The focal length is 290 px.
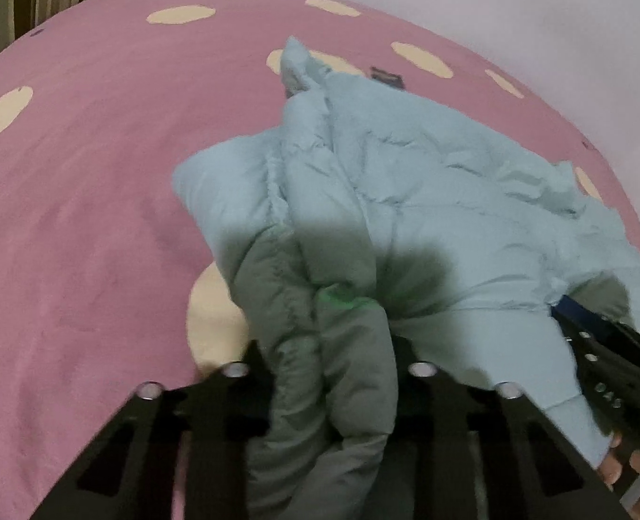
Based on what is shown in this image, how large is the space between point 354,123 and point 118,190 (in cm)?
14.5

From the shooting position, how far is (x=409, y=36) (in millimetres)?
414

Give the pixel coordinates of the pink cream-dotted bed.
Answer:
(71,199)

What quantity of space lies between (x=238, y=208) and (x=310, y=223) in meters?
0.032

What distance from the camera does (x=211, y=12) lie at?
28.7 cm

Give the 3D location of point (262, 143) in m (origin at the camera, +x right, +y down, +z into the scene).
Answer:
(-0.031, -0.061, 0.142)

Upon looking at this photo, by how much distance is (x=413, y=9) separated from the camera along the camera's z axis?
1.537ft

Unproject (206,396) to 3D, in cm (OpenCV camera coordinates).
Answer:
(-3.2, 3.8, 7.1)

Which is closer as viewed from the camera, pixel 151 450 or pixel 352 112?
pixel 151 450

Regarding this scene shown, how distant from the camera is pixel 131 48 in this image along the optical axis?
0.667ft

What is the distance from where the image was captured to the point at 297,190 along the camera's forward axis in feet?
0.420

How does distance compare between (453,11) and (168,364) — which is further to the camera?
(453,11)

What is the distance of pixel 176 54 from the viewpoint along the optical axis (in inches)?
8.29

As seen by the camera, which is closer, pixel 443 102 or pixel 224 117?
pixel 224 117

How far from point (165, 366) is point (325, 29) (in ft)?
1.443

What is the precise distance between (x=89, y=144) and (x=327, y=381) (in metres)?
0.202

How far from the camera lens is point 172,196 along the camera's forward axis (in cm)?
14.0

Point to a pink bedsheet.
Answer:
(71, 223)

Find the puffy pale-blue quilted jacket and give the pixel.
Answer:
(425, 185)

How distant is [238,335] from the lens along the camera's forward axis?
0.117 m
